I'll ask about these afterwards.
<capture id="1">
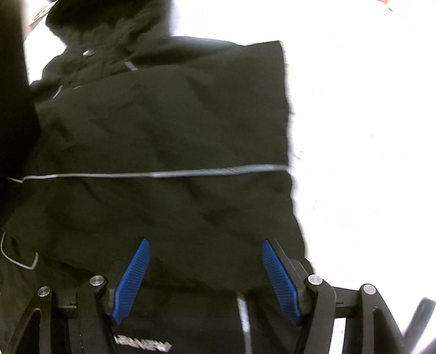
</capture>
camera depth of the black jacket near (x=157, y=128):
15.9 cm
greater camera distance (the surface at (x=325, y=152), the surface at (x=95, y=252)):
The surface at (x=325, y=152)
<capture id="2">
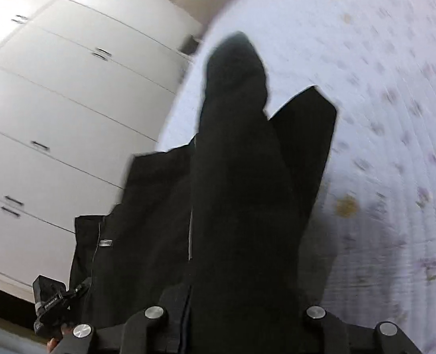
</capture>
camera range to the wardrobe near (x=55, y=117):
129.1 cm
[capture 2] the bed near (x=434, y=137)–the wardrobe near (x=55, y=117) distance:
170.4 cm
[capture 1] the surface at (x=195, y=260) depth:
13.3 cm
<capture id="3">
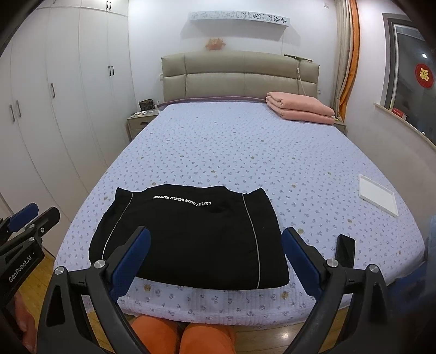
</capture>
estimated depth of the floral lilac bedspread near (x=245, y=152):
84.1 cm
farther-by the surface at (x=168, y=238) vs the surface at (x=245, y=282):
6.0 cm
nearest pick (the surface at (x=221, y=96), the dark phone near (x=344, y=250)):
The dark phone near (x=344, y=250)
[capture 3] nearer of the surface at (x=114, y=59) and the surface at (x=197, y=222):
The surface at (x=197, y=222)
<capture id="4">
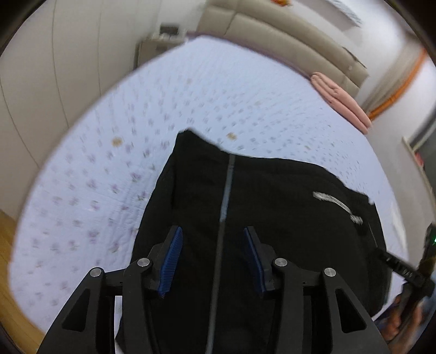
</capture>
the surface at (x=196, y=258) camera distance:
14.1 cm
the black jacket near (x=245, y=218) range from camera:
17.1 cm
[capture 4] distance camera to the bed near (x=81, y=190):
19.2 cm
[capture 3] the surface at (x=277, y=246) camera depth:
35.3 cm
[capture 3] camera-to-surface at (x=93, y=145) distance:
132.4 cm
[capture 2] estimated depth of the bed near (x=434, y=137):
11.9 cm
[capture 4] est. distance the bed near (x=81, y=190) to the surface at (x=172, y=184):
15.2 cm
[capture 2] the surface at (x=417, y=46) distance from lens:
15.1 cm
